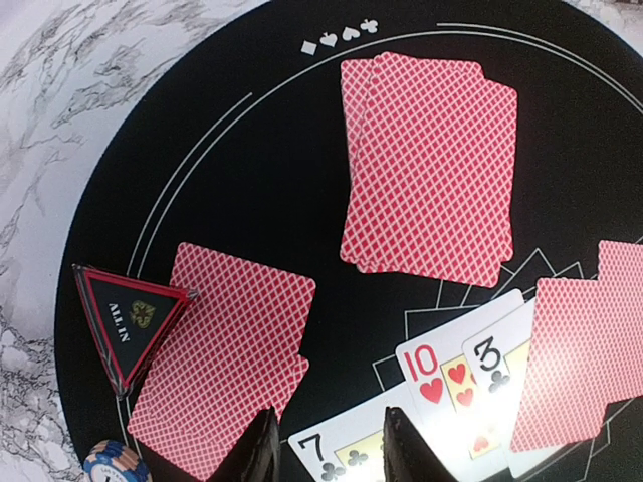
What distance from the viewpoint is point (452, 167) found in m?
0.124

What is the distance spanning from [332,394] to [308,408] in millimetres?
12

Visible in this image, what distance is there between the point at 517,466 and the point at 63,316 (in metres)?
0.250

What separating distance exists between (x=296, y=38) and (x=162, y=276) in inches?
5.09

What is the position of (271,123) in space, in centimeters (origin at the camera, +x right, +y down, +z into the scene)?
(-2.5, -5.5, 14.1)

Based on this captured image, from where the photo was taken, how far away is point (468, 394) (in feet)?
0.436

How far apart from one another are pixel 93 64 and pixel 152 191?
0.103 meters

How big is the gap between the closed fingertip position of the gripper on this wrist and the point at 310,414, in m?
0.047

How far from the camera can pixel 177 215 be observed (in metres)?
0.141

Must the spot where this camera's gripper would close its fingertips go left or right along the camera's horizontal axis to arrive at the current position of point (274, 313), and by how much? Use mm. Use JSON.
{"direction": "left", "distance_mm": 23}

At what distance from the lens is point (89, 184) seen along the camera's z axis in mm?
143

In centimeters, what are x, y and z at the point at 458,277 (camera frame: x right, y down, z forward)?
(5.0, 1.1, 12.2)

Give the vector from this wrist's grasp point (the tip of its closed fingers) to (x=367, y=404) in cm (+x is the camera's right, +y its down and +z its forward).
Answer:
(1.6, 1.4, 4.2)

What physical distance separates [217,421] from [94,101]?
7.13 inches

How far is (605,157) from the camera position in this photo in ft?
0.444

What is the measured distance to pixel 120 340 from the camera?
5.21 inches

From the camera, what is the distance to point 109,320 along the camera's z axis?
0.133m

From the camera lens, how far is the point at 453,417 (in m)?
0.133

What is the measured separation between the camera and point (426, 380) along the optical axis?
0.439 feet

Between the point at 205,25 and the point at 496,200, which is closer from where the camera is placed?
the point at 496,200

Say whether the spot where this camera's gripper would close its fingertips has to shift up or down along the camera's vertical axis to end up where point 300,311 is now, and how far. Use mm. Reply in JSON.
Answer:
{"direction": "up", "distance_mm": 27}

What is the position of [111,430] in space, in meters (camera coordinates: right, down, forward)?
(-0.116, 0.097, 0.138)

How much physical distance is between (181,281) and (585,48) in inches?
10.13

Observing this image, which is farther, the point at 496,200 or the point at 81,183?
the point at 81,183

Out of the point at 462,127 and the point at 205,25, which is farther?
the point at 205,25
